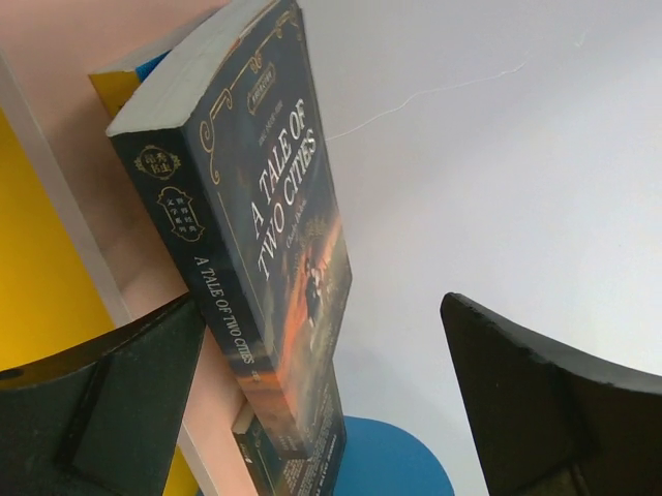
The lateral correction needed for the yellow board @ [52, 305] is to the left.
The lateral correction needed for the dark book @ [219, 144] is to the left.
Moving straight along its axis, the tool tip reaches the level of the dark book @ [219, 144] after 1.4 cm.
